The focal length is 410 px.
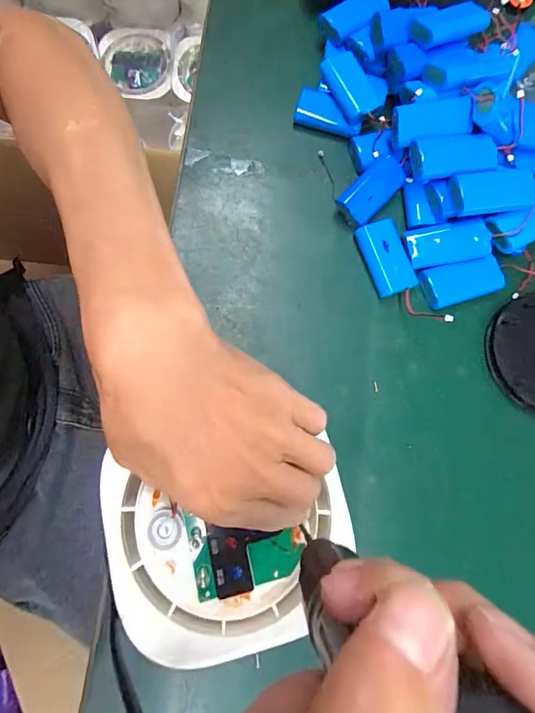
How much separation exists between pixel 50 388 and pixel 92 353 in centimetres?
36.1

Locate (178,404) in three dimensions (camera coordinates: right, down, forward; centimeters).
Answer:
(-3.9, 1.8, 17.9)

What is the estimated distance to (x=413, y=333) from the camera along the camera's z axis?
0.38m

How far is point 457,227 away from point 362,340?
0.13 metres

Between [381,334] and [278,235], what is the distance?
129mm

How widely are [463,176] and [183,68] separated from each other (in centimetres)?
48.8

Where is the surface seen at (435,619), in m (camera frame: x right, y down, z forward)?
(0.038, 0.058, 0.113)

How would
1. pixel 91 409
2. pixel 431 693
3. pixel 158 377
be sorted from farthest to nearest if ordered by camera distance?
1. pixel 91 409
2. pixel 158 377
3. pixel 431 693

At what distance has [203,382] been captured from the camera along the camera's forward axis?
18.4 centimetres

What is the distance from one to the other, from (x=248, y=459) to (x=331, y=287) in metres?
0.21

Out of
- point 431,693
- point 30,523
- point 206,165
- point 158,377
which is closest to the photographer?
point 431,693

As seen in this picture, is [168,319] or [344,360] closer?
[168,319]

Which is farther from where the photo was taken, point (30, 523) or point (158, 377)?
point (30, 523)

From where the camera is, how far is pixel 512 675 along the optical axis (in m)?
0.11

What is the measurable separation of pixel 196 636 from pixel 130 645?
36 millimetres

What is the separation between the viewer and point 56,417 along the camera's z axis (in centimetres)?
49.7

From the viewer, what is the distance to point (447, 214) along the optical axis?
0.36m

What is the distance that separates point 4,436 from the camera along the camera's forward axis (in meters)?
0.43

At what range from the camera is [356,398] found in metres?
0.38

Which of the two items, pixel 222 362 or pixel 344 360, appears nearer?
pixel 222 362

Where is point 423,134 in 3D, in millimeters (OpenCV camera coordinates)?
(140, -202, 347)

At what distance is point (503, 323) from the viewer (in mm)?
387

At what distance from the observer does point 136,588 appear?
260 millimetres
